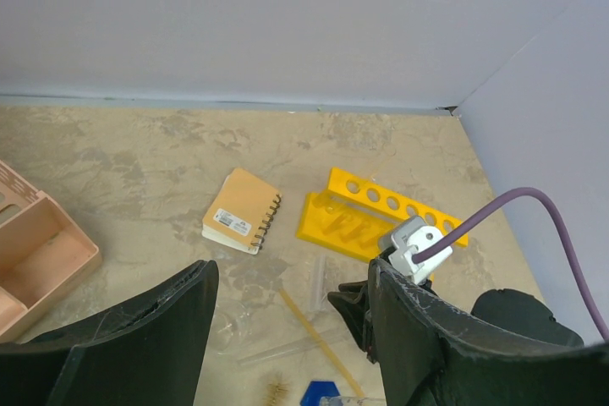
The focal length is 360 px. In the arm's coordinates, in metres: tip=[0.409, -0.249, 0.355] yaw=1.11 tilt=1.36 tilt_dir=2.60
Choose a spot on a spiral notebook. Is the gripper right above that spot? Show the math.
Spiral notebook: pixel (246, 203)
Going straight down, the gripper lands at: (198, 360)
Gap right in the image ~ 0.034 m
Gap up in the image ~ 0.206 m
Image right, in the arm's axes = (cos(yaw), sin(yaw)) = (cos(1.11), sin(1.11)) = (0.445, 0.896)
Image up, in the arm's axes = (-sin(yaw), cos(yaw)) = (-0.896, 0.445)
Move = gap right * image right + gap up * image up = 0.034 * (0.445, 0.896) + 0.206 * (-0.896, 0.445) = (-0.169, 0.122) m
Goal = tip + move = (0.409, -0.249) + (-0.169, 0.122) = (0.240, -0.127) m
Distance to move = sqrt((-0.169)**2 + 0.122**2) = 0.208 m
Lined up (within 0.02 m)? 0.208 >= 0.02, so no
